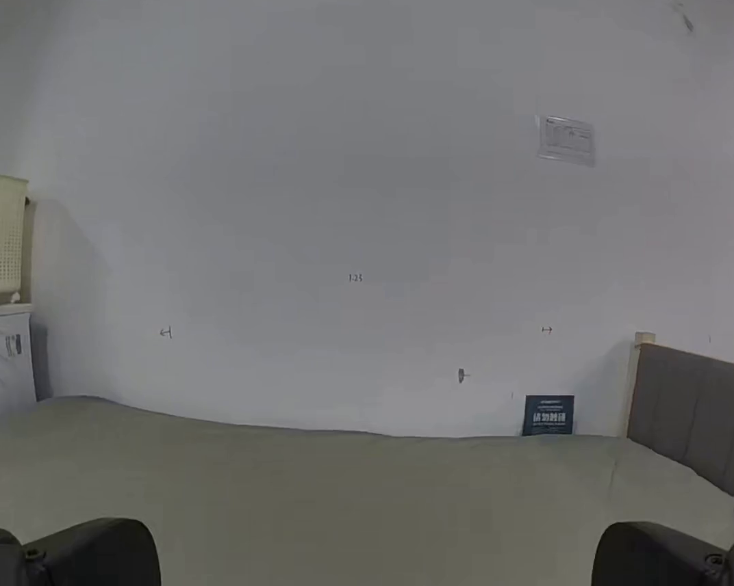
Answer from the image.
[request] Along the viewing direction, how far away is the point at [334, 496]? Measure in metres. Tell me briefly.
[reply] Seen from the camera, the point at [334, 496] lies at a depth of 0.707 m.
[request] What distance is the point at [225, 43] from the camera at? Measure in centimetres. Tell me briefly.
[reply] The distance between the lens and the point at [225, 43] is 119.8 cm.
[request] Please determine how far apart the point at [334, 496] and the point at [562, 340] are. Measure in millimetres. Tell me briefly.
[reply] The real-world distance between the point at [334, 496] and the point at [562, 340] is approximately 845 mm.
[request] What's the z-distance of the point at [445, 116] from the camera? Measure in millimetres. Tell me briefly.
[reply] Measured from the camera, the point at [445, 116] is 1149 mm away.
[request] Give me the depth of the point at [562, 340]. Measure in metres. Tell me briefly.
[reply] The z-distance from the camera to the point at [562, 340] is 1.122 m.
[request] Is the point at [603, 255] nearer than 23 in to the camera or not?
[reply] No.
